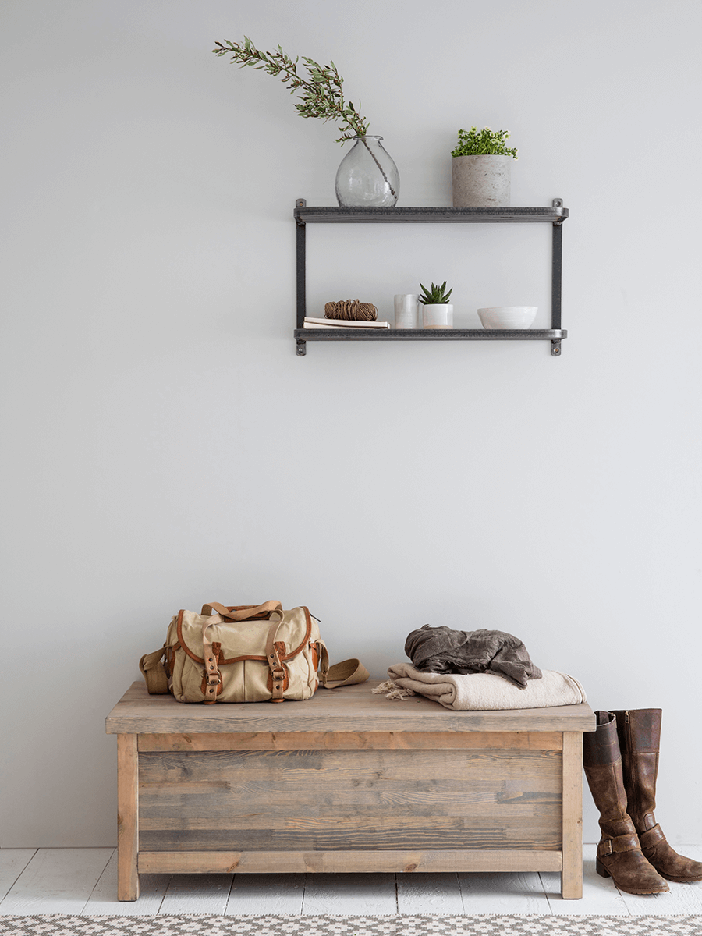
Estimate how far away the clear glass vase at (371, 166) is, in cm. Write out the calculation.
Opposite edges: (368, 135), (368, 206)
Actual span ≈ 19.6 cm
Apparent span = 206 − 135 = 71 px
Focal length ≈ 830 px
Distance = focal length × actual span ÷ apparent span = 830 × 19.6 ÷ 71 = 229.1 cm
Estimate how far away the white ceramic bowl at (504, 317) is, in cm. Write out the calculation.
Opposite edges: (477, 313), (536, 313)
Actual span ≈ 16.2 cm
Apparent span = 536 − 477 = 59 px
Distance = focal length × actual span ÷ apparent span = 830 × 16.2 ÷ 59 = 227.9 cm
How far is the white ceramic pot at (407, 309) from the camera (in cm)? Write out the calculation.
Opposite edges: (406, 294), (406, 328)
Actual span ≈ 9.5 cm
Apparent span = 328 − 294 = 34 px
Distance = focal length × actual span ÷ apparent span = 830 × 9.5 ÷ 34 = 231.9 cm
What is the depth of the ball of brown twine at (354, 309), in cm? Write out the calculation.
Opposite edges: (324, 309), (377, 311)
Actual span ≈ 14.6 cm
Apparent span = √((377 − 324)² + (311 − 309)²) = 53 px
Distance = focal length × actual span ÷ apparent span = 830 × 14.6 ÷ 53 = 228.6 cm
